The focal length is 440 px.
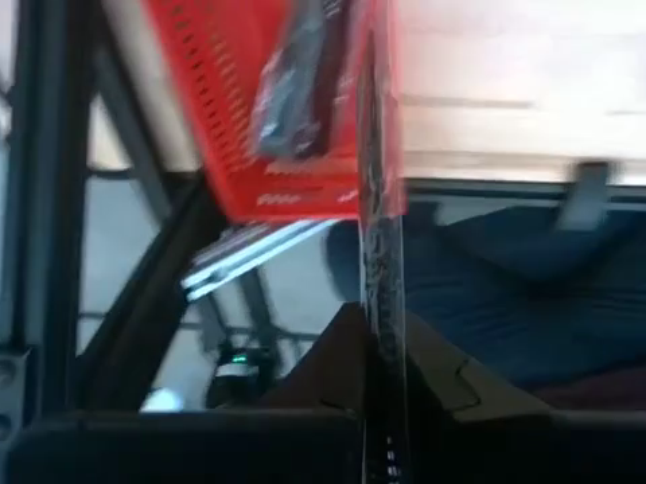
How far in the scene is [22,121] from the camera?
17.0cm

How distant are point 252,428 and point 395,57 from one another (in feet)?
0.873

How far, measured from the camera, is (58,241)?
0.173 m

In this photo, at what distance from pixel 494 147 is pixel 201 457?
0.300 metres

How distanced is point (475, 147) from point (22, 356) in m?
0.276

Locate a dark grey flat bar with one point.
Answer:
(373, 202)

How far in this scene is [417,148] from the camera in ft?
1.000

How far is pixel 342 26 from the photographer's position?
0.227 metres

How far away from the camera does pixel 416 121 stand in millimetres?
291

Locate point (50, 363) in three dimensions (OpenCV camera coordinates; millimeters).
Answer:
(-106, 48, 172)

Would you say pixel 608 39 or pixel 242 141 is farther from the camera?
pixel 242 141

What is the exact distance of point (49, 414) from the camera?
17.0 cm

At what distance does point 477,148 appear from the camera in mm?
297

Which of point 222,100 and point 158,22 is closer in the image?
point 158,22

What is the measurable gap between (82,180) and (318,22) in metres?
0.137

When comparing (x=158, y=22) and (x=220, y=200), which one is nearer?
(x=158, y=22)

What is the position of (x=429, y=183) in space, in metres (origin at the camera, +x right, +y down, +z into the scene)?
(0.080, -0.044, 0.325)

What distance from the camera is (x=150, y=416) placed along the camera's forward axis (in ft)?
0.112
